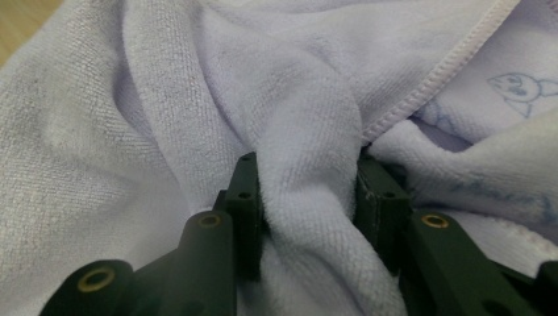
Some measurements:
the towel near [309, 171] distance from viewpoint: 8.7 centimeters.
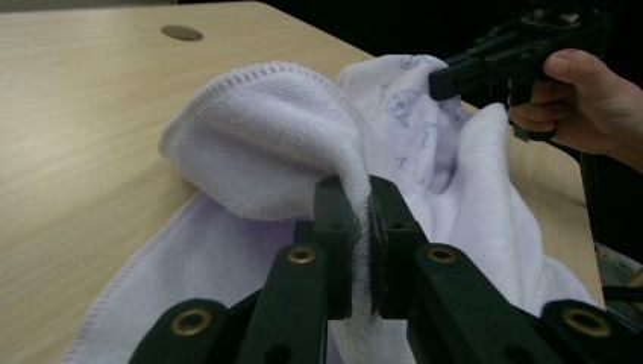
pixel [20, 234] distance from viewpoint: 17.3 centimeters.
